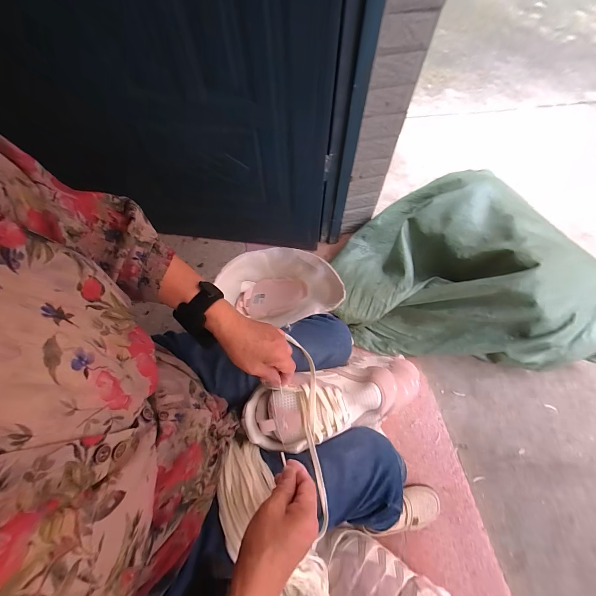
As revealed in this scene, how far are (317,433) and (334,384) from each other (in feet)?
0.24

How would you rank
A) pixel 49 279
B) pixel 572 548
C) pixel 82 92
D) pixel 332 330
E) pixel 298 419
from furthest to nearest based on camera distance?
1. pixel 572 548
2. pixel 82 92
3. pixel 332 330
4. pixel 298 419
5. pixel 49 279

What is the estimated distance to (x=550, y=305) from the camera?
0.70 m

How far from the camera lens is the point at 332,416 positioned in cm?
40.0

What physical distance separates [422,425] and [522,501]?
0.31m

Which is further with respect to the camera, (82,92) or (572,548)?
(572,548)

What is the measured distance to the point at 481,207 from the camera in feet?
2.71

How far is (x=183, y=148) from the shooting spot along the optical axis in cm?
73.8

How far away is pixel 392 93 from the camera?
26.91 inches

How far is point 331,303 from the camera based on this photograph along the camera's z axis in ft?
1.45

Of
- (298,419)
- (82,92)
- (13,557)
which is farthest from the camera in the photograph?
(82,92)

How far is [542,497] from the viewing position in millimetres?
772

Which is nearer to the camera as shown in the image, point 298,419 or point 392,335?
point 298,419

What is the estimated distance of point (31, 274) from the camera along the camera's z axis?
0.628 ft

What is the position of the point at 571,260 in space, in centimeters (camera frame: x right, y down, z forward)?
(71.6, -9.8, 73.6)

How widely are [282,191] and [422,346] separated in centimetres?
63.4

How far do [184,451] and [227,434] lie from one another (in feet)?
0.30

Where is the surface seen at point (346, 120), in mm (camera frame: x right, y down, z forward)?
(121, -445, 704)

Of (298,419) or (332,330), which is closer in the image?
(298,419)

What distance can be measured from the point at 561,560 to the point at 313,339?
921 mm

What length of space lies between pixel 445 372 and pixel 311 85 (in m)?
0.87

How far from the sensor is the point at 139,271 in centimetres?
31.2

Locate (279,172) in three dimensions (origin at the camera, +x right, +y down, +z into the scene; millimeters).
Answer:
(-49, -342, 767)
